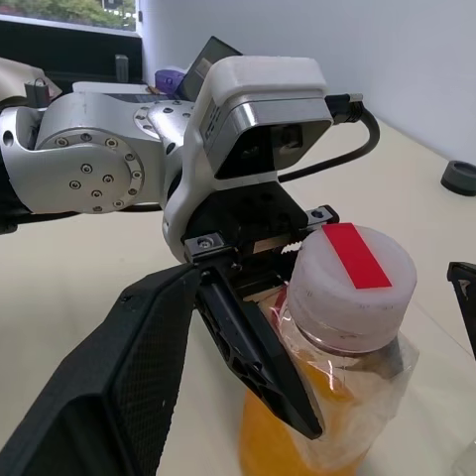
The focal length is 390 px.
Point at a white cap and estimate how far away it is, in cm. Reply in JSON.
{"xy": [351, 319], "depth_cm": 12.2}
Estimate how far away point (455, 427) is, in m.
0.279
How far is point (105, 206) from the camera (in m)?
0.224
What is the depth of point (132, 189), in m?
0.220
